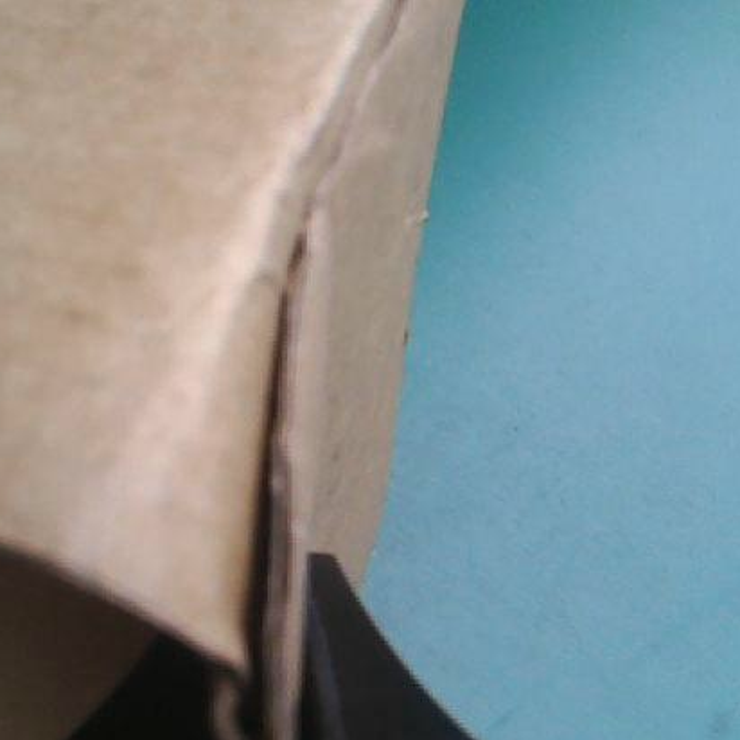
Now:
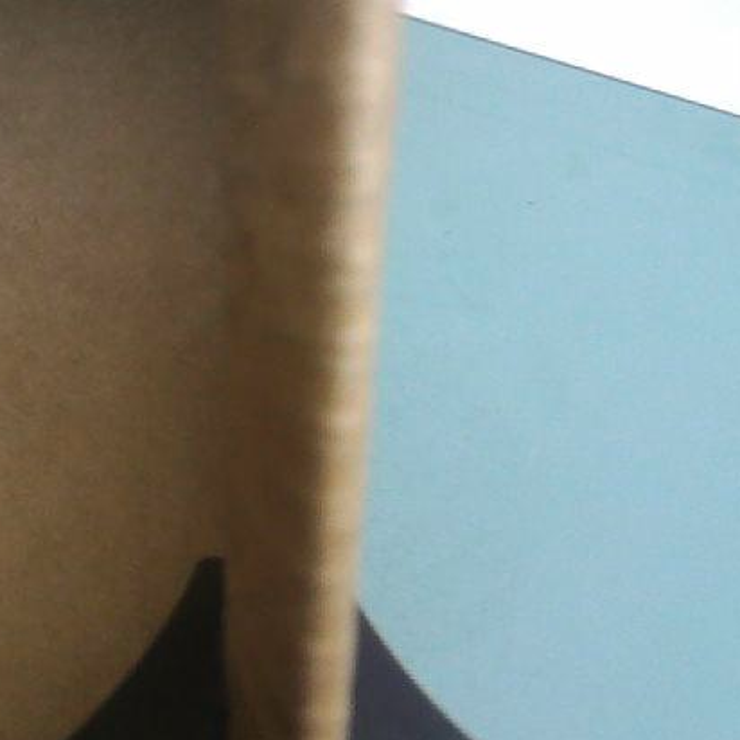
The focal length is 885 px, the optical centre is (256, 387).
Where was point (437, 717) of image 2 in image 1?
on the gripper
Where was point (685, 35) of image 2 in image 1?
out of view
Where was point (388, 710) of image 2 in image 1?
on the gripper
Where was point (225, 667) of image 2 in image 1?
on the gripper
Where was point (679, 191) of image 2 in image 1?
out of view
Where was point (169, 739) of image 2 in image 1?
on the gripper
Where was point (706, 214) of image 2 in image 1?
out of view
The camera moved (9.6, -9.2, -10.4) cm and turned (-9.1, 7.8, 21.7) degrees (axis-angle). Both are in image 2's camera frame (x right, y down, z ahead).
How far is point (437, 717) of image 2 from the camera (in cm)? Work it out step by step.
Match in image 1: it moves with the camera, so can't triangulate
Estimated depth ≈ 8.2 cm
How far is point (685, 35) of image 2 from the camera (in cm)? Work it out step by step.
Match in image 1: out of view, so can't triangulate
Estimated depth ≈ 54.7 cm
